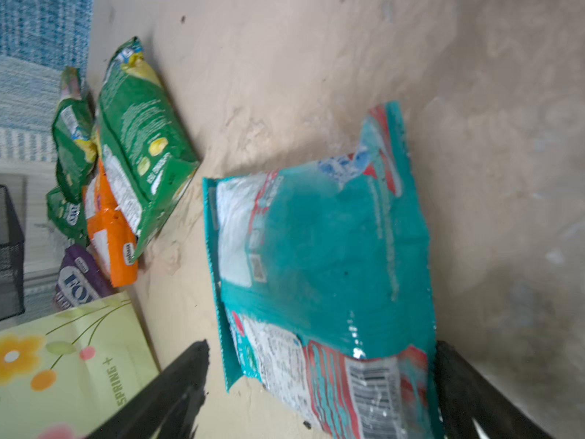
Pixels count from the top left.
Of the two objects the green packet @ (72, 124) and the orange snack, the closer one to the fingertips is the orange snack.
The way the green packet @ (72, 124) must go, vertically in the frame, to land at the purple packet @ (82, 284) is down.
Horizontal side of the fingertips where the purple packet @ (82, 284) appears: left
